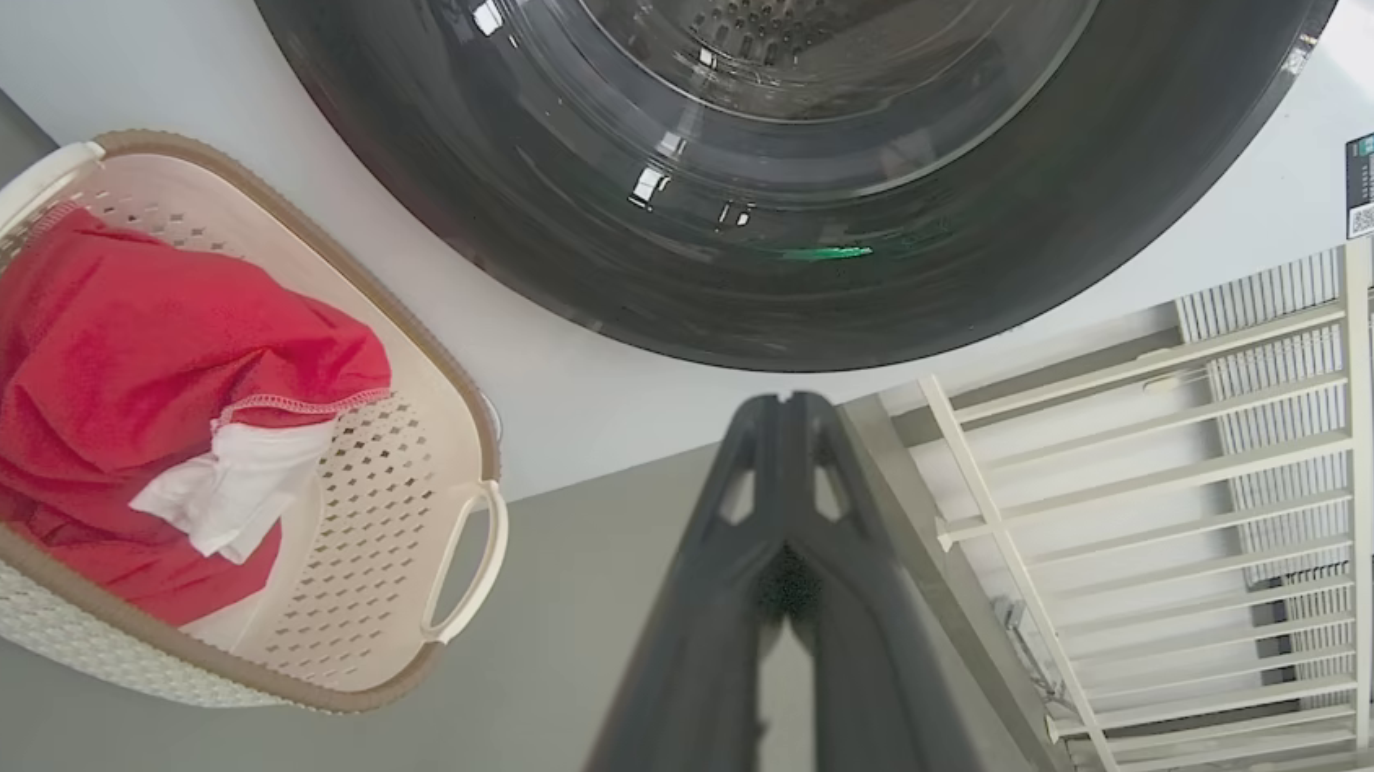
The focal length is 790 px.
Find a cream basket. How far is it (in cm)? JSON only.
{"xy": [331, 640], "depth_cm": 44.2}
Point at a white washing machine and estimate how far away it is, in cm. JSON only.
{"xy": [801, 49], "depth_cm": 42.9}
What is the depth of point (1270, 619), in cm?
198.1
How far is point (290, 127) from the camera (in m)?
0.430
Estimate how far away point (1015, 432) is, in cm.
177.8
